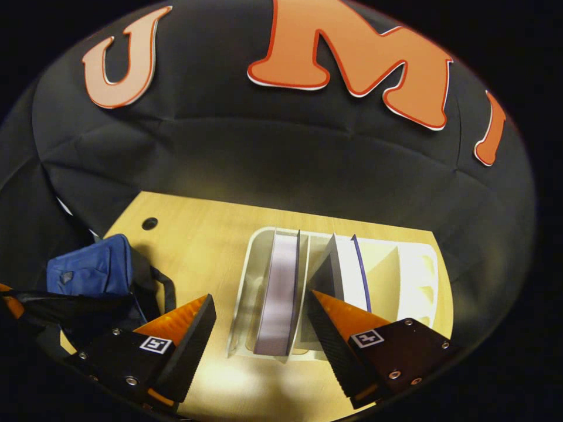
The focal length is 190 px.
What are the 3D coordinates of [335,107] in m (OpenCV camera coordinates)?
(0.100, -0.201, 0.279)

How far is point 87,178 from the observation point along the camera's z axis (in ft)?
1.280

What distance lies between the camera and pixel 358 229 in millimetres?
501

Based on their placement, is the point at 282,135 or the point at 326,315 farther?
the point at 282,135

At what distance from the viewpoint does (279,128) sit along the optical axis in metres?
0.332

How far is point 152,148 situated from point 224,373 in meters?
0.590

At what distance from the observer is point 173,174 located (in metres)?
0.463

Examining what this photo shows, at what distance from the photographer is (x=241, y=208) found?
51.2 cm

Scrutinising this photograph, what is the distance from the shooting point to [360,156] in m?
0.359

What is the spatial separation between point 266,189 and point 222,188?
117mm

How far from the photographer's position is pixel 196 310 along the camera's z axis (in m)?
0.106

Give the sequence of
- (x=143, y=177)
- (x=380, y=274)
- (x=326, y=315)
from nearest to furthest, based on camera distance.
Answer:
(x=326, y=315)
(x=380, y=274)
(x=143, y=177)

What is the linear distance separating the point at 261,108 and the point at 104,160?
510 mm

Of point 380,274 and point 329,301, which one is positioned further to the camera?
point 380,274

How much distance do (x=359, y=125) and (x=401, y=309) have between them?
1.178 feet

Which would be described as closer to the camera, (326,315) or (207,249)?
(326,315)

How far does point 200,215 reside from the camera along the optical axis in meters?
0.473

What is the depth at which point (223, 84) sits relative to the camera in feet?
0.829

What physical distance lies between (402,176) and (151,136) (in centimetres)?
58.9

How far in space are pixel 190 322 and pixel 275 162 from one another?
14.60 inches

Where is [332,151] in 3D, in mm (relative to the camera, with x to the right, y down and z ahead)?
(104, -135, 361)

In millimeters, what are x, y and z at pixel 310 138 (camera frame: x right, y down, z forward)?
(59, -157, 342)

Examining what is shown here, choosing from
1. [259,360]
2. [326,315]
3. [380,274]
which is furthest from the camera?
[380,274]
